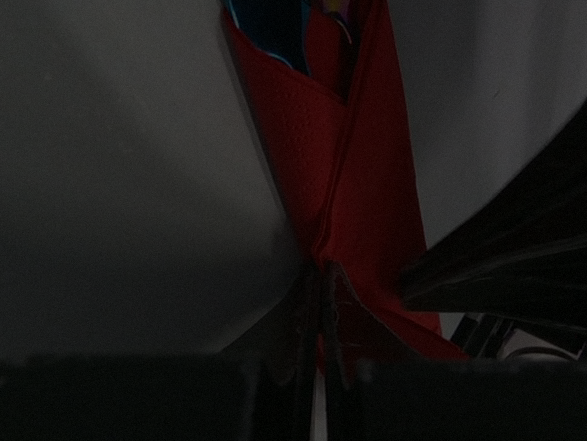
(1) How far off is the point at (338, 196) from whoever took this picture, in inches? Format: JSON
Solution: {"value_in": 5.5}
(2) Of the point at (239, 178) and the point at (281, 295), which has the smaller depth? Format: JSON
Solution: {"value": "point at (239, 178)"}
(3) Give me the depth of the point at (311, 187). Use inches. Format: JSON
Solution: {"value_in": 5.2}
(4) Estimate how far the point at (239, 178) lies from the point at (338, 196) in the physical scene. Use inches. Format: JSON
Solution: {"value_in": 1.4}
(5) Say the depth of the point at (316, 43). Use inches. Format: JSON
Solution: {"value_in": 4.5}
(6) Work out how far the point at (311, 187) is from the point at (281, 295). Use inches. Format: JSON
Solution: {"value_in": 1.4}
